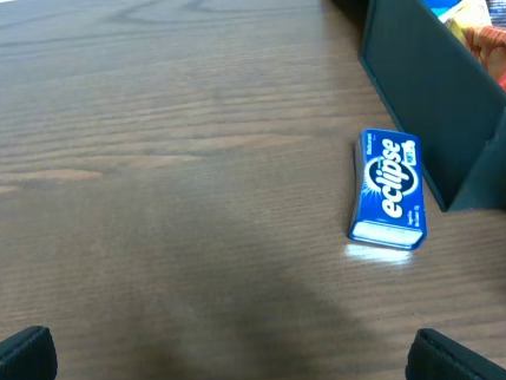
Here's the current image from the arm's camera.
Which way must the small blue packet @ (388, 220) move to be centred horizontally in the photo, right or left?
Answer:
Left
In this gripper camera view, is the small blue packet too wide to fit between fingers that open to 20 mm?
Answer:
Yes
